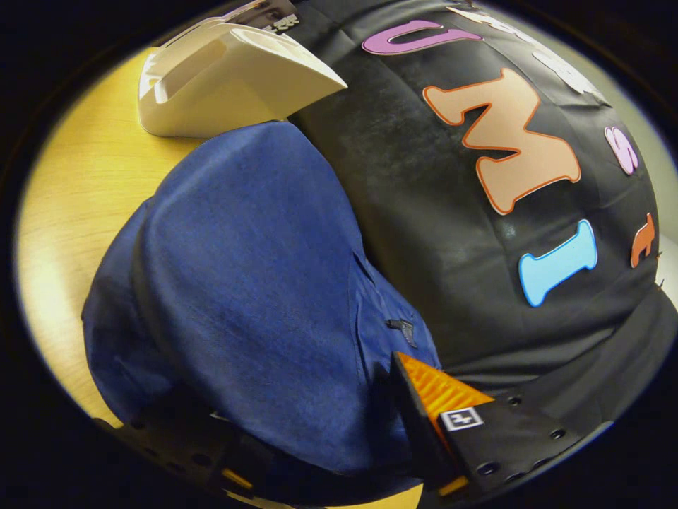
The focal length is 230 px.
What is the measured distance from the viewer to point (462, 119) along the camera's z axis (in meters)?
0.344

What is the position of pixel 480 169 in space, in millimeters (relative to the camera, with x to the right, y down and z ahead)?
(295, -209, 380)

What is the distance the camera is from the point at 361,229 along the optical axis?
0.528m

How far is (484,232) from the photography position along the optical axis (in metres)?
0.417

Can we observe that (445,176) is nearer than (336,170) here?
Yes

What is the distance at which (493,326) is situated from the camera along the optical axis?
0.453 metres

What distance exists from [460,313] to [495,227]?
0.250 metres

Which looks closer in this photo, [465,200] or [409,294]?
[465,200]

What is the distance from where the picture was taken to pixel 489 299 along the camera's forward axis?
1.459 ft

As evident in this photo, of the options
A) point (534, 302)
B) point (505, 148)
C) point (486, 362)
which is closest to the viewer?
point (505, 148)

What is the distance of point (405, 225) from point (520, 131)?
379 millimetres

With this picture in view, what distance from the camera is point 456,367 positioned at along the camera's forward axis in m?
0.519

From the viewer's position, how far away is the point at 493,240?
1.354 ft

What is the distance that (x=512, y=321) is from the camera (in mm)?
431

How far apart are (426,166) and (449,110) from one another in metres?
0.162

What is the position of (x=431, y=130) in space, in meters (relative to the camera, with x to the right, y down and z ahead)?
(0.193, -0.309, 0.393)
